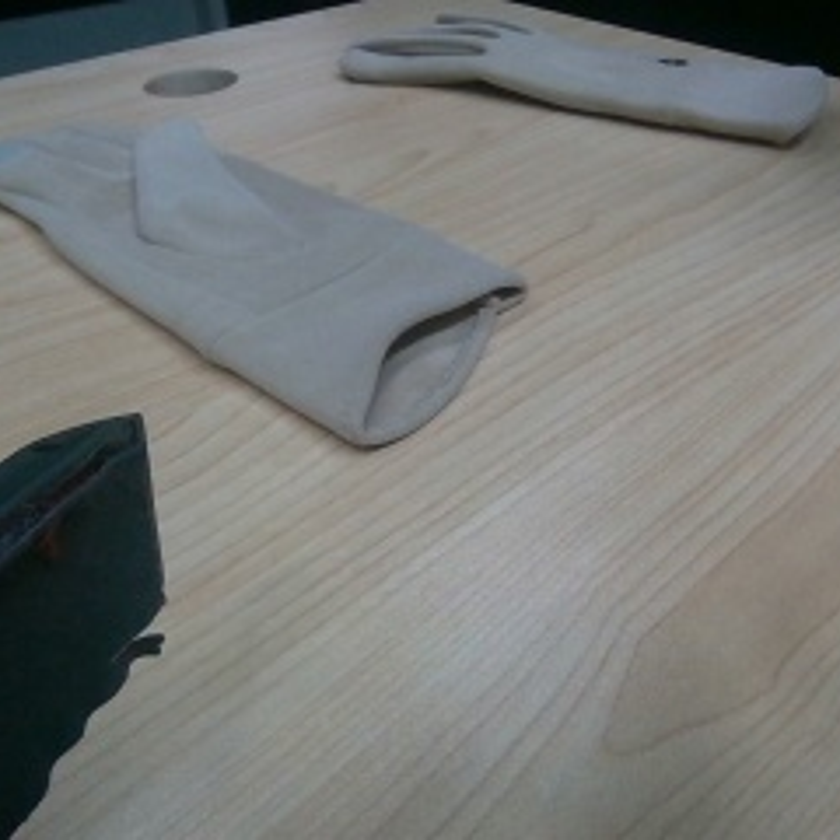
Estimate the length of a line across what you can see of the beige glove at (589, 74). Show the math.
Physical size ≈ 23.5 cm
Opposite edges: (369, 42), (819, 109)
Size in the image = √((819 - 369)² + (109 - 42)²) = 455 px
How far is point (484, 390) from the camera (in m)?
0.204
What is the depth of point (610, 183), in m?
0.304
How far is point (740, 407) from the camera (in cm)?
19.7
